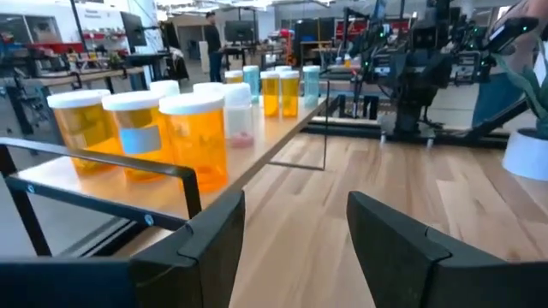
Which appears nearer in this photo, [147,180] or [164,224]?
[164,224]

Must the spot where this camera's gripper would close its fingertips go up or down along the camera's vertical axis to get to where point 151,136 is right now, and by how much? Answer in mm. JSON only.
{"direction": "up", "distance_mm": 34}

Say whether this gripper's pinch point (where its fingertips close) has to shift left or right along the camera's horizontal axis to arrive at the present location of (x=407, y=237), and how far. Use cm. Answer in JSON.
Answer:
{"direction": "right", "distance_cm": 2.3}

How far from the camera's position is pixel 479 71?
1.621 ft

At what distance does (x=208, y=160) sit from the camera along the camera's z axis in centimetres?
20.3

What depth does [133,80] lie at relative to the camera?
3.943 m

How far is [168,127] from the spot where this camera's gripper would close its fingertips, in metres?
0.124

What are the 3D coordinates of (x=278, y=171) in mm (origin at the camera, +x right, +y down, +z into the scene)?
(6, 32, 579)

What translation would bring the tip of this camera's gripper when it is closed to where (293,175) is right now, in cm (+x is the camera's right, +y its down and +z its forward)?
(2.5, 2.0, 44.9)

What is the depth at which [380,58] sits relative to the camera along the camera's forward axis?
0.675 m

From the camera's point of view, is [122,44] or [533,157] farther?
[122,44]

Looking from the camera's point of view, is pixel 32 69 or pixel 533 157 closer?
pixel 533 157

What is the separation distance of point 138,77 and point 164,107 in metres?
4.368

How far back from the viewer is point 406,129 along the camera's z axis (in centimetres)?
70.8

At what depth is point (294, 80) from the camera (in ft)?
1.266

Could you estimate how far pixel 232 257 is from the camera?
0.084m

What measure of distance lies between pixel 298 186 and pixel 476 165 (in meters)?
0.378

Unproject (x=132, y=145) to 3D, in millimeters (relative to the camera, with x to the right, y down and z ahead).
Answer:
(-111, -8, 214)

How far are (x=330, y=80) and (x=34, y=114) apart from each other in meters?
3.383

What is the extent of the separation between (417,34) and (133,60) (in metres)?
4.201

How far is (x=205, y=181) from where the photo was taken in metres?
0.207

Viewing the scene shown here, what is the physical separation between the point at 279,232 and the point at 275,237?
1.2 centimetres

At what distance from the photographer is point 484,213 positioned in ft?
1.358

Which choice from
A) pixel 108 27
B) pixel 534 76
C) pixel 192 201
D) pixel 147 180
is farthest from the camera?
pixel 108 27

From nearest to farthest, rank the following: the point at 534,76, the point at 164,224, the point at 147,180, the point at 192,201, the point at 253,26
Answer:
the point at 192,201 < the point at 164,224 < the point at 147,180 < the point at 534,76 < the point at 253,26

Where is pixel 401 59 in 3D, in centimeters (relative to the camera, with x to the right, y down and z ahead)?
(27.4, -21.2, 60.2)

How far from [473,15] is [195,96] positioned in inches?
23.71
